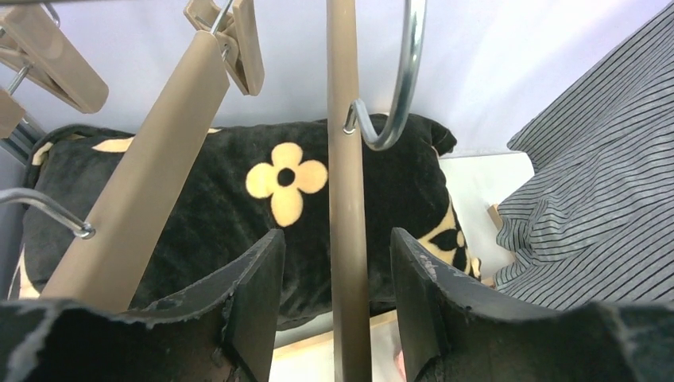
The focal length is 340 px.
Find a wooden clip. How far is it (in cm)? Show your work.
Pixel: (36, 45)
Edge pixels: (28, 77), (70, 43)
Size in the image = sqrt((70 - 28)^2 + (77 - 43)^2) = 54 px
Actual size ≈ 2.6 cm
Depth = focal length * actual size / size in the image = 340 * 2.6 / 54 = 16.4 cm
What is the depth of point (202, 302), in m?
0.074
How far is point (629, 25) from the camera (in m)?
0.521
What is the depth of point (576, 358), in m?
0.036
